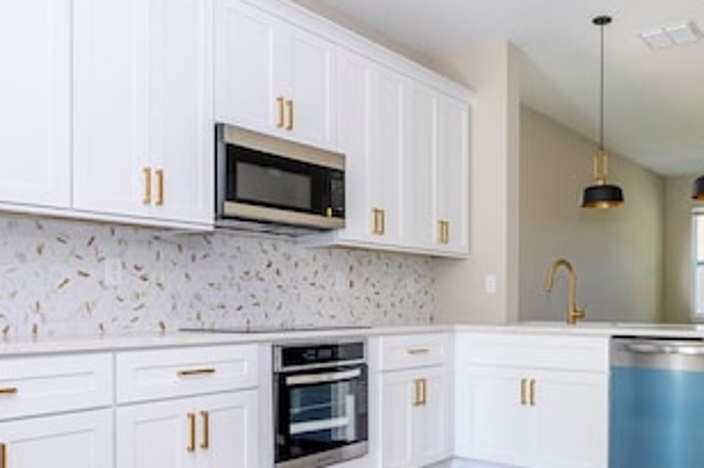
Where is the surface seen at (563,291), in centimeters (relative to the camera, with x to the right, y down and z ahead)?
(193, 52, 611)

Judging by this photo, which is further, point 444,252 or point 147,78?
point 444,252

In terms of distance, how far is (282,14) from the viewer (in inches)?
134

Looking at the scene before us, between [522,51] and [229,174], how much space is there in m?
2.40

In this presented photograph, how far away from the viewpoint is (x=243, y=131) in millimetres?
3131

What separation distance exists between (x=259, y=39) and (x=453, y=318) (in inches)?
84.5

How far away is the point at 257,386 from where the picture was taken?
286cm

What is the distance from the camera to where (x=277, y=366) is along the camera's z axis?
292 cm

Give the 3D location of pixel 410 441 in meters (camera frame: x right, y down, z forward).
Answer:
(0.32, 1.12, 3.61)

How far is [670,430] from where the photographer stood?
3.13m

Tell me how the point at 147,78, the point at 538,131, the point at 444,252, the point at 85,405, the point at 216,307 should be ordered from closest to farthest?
the point at 85,405
the point at 147,78
the point at 216,307
the point at 444,252
the point at 538,131

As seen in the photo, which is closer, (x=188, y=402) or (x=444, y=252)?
(x=188, y=402)

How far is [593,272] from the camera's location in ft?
22.2

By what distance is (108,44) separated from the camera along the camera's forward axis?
9.17ft

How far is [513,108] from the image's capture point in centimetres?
448

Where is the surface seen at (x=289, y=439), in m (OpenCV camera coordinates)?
(-0.26, 0.89, 2.94)

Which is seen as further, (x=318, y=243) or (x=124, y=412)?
(x=318, y=243)

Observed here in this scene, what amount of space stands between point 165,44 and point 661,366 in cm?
263

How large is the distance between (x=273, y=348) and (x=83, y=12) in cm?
141

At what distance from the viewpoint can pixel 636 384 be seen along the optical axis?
3.27 m

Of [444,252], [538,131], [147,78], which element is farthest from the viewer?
[538,131]

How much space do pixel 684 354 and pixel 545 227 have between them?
290 centimetres

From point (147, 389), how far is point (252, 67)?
4.98 feet
